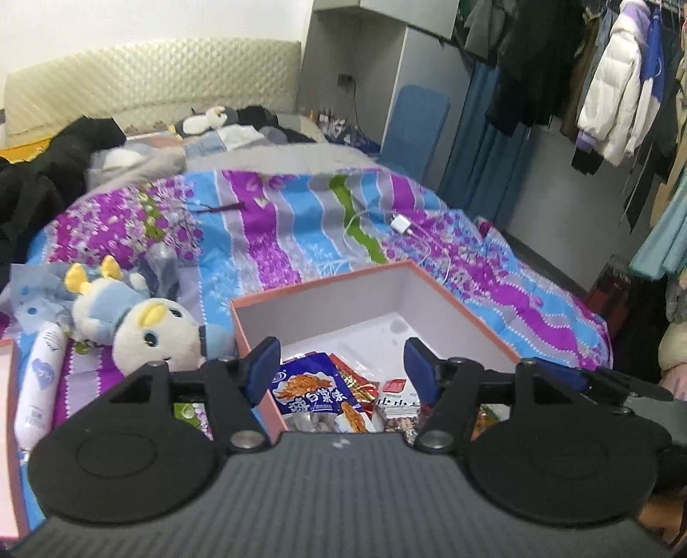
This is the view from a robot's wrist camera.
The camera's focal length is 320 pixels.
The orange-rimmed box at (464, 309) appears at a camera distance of 45.8 cm.
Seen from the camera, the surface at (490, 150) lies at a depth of 207.3 cm.
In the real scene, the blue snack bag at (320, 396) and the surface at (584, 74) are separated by 169.8 cm, point to point.
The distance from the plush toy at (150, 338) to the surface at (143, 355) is 2.4 cm.
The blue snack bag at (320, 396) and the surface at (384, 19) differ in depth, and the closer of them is the blue snack bag at (320, 396).
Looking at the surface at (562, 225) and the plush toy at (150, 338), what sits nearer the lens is the plush toy at (150, 338).
